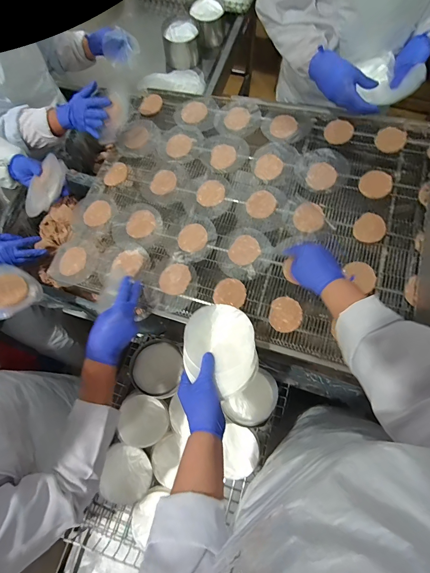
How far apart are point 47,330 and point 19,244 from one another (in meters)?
0.341

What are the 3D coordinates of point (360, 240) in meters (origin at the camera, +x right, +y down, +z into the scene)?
(0.312, -0.098, 0.652)

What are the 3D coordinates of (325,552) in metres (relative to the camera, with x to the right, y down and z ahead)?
(0.058, 0.141, 0.161)

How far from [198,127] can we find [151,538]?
85.0cm

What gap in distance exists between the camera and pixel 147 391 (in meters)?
0.769

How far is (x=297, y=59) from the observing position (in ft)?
2.383

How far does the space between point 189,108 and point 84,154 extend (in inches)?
17.98

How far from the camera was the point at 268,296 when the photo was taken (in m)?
0.647

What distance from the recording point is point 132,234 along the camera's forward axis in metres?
0.716

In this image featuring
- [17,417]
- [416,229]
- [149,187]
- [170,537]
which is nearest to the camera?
[170,537]

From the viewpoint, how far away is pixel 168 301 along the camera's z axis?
0.655 meters

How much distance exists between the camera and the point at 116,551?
73.4cm

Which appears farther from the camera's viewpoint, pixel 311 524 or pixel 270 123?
pixel 270 123

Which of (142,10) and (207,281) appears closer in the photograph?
(207,281)

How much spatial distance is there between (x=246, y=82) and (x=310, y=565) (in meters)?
2.416

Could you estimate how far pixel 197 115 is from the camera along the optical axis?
0.817 m

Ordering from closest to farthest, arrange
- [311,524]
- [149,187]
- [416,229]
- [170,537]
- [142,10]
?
[311,524], [170,537], [416,229], [149,187], [142,10]

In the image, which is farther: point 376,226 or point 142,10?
point 142,10

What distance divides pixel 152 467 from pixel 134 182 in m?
0.730

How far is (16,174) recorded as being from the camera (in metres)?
0.772

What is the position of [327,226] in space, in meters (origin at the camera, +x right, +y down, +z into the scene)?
(0.248, -0.132, 0.671)

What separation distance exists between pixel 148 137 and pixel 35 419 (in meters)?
0.720

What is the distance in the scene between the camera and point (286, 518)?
210 mm
